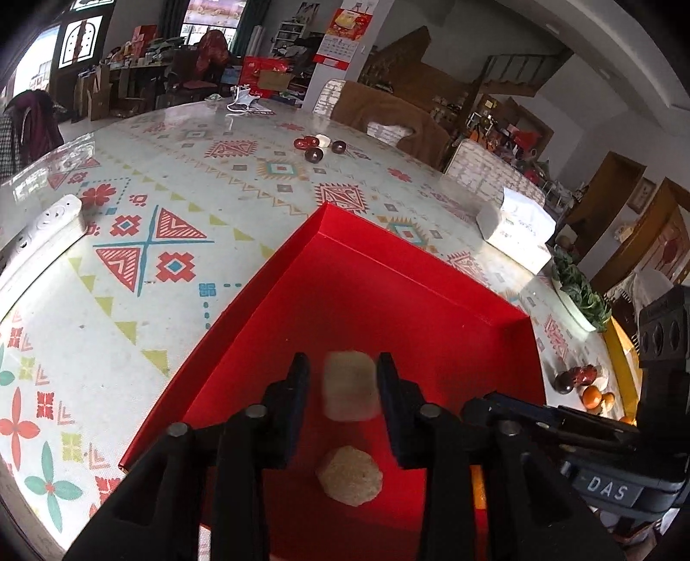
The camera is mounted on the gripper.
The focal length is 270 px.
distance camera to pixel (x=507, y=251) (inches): 15.3
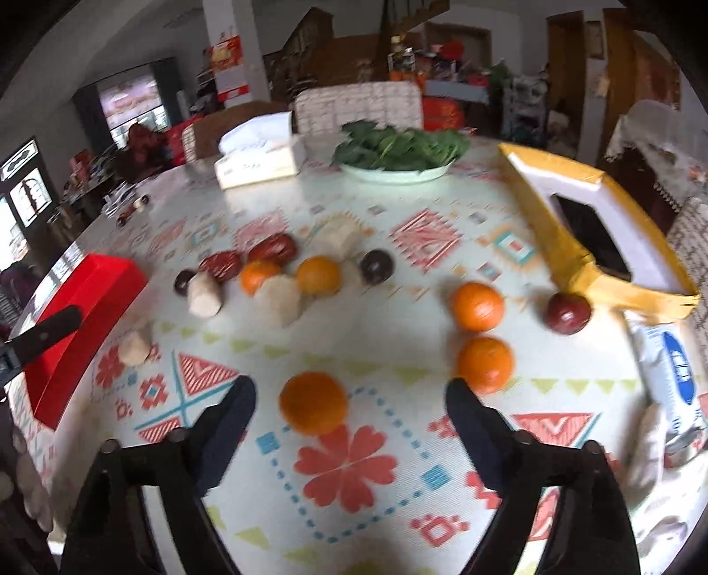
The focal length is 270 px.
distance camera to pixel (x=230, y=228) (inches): 12.2
